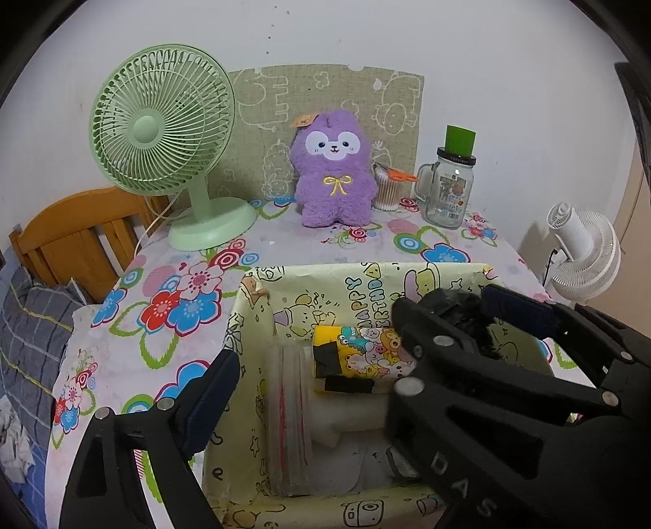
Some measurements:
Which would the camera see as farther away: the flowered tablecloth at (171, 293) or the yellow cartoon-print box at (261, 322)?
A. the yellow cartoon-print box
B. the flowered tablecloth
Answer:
B.
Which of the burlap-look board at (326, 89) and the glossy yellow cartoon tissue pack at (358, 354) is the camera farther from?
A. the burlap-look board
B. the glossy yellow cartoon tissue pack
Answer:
A.
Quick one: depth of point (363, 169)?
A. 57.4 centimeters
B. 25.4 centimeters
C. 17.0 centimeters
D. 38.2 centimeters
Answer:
D.
